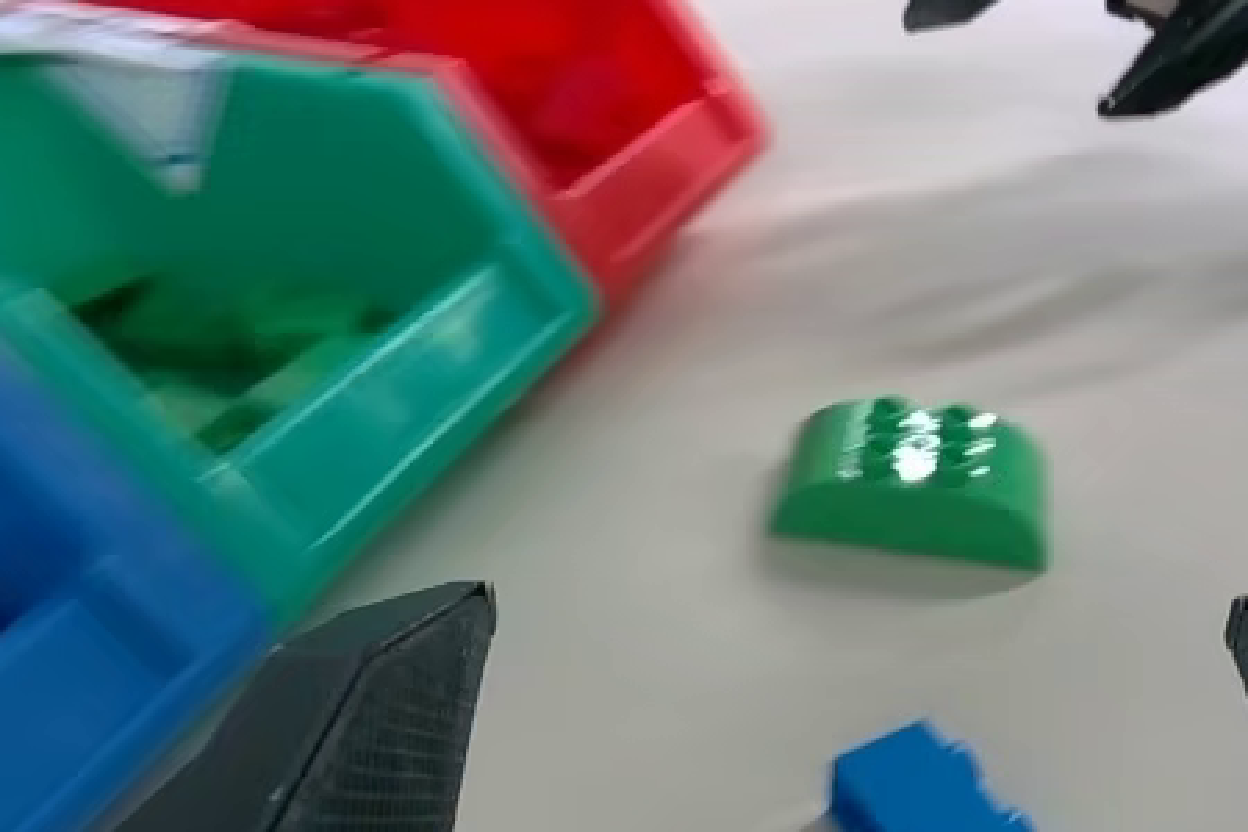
Operator: So how long's the small green block at pixel (888, 472) (cm)?
Robot: 5.8
